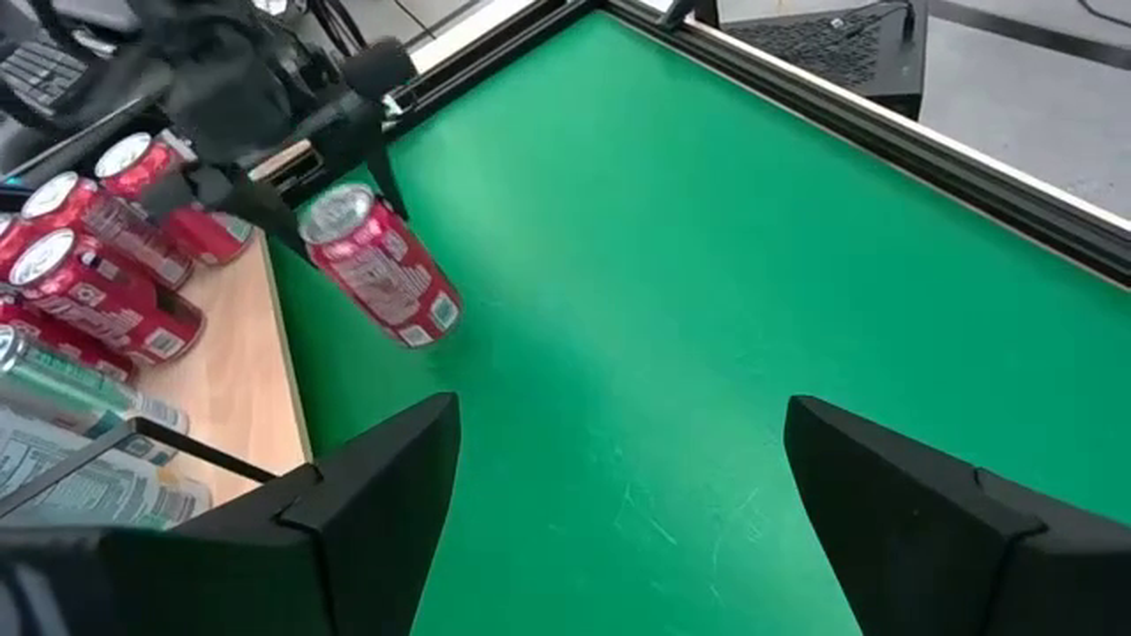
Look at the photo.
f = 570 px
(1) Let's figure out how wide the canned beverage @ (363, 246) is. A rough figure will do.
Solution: 0.06 metres
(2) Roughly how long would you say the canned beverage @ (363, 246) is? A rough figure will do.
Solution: 0.13 metres
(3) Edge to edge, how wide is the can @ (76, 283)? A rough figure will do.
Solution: 0.06 metres
